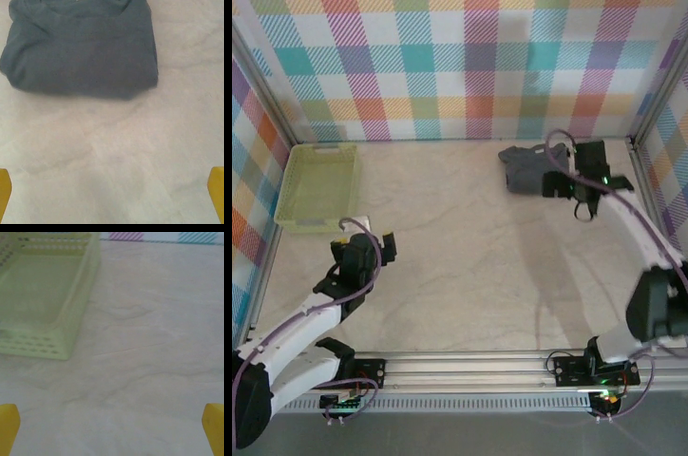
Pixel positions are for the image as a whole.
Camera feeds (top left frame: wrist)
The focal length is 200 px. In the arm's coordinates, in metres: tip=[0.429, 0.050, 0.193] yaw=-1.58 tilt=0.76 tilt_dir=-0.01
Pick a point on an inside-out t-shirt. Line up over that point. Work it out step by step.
Inside-out t-shirt: at (80, 47)
Spot straight below the gripper: (108, 169)
Gap right in the picture: about -0.034 m
Gap up in the picture: about 0.150 m
Picture right, in the arm's axes = (cos(yaw), sin(yaw)) = (cos(-1.58), sin(-1.58)) = (-0.009, -1.000)
Picture up, in the arm's axes = (-sin(yaw), cos(yaw)) = (1.000, -0.009)
Move = gap right * picture right + gap up * picture up = -0.034 * (-0.009, -1.000) + 0.150 * (1.000, -0.009) = (0.150, 0.033) m
Target = tip + move = (0.429, 0.050) + (0.150, 0.033) = (0.579, 0.083) m
Distance to move = sqrt(0.150^2 + 0.033^2) = 0.154 m
Lined up to begin with (within 0.02 m)? 0.154 >= 0.02, so no
